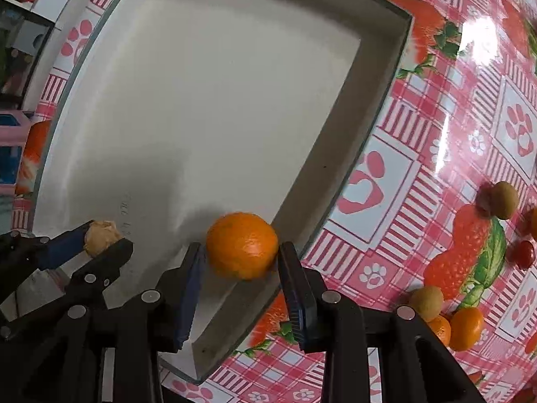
Q: If I put my fingers on the right side of the orange near column 242, row 243, from the camera's view, are they between the orange near column 242, row 243 and the beige husked fruit near column 427, row 300?
A: yes
Q: If every pixel's y were replaced by height minus y, which side would the beige husked fruit near column 427, row 300 land on, left or right?
A: right
